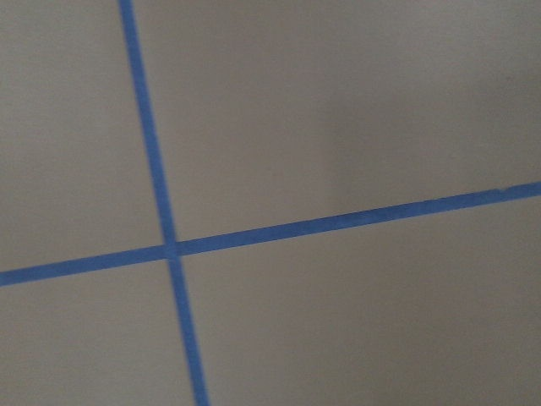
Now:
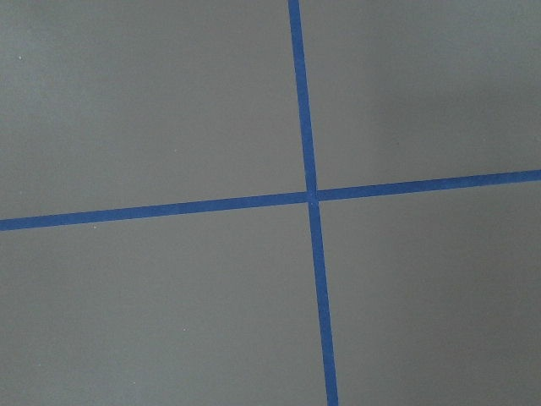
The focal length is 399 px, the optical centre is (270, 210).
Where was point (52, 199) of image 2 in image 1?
out of view
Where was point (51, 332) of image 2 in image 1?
out of view
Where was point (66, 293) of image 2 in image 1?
out of view
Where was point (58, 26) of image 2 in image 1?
out of view
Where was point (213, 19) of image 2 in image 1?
[74, 42]
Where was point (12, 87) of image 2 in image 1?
out of view
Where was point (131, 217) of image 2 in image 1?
out of view
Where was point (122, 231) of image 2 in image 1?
out of view
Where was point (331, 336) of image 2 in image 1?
out of view
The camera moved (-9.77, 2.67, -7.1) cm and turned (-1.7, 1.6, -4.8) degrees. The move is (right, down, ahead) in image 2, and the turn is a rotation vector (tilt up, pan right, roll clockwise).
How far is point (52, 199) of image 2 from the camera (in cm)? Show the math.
Match in image 1: out of view, so can't triangulate
Estimated depth ≈ 37.4 cm
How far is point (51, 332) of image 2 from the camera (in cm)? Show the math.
Match in image 1: out of view, so can't triangulate
Estimated depth ≈ 36.9 cm
